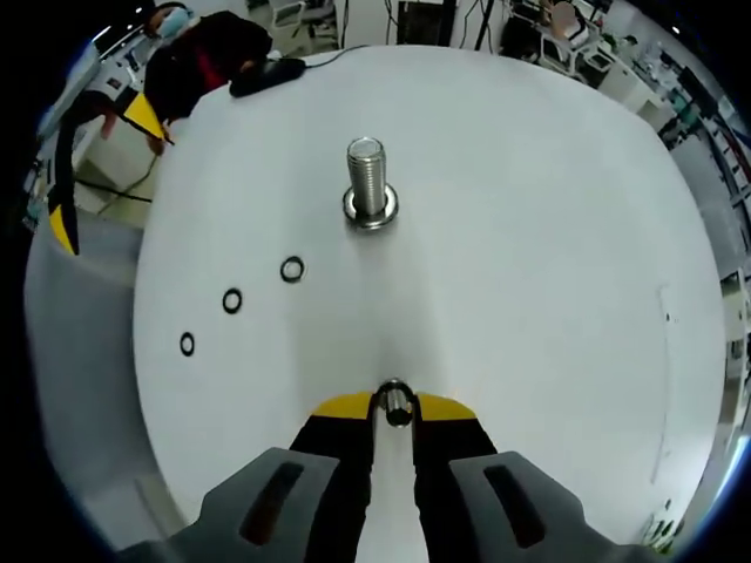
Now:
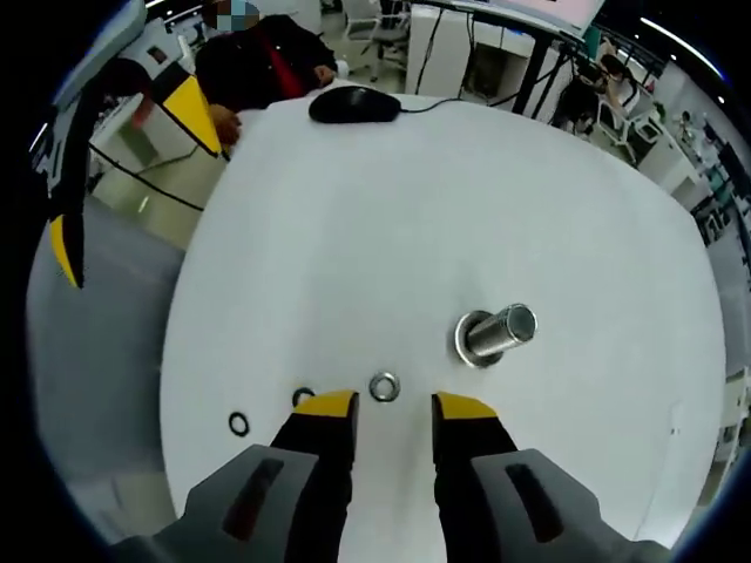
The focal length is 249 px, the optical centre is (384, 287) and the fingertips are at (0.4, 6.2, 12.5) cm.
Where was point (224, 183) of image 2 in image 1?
[168, 178]
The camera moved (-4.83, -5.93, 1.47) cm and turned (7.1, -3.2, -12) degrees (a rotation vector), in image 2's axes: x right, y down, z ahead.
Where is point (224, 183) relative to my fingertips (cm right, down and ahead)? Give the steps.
Match in image 1: (168, 178)
Lens distortion: too large to triangulate
Depth ~ 21.3 cm
Right of the camera ~ -17.3 cm
Down from the camera ~ -11.3 cm
From the fingertips = (right, down, depth) - fingertips = (-17.3, -11.3, 21.3) - (0.4, 6.2, 12.5) = (-17.7, -17.5, 8.8) cm
If I closed now, would that point be between the fingertips? no
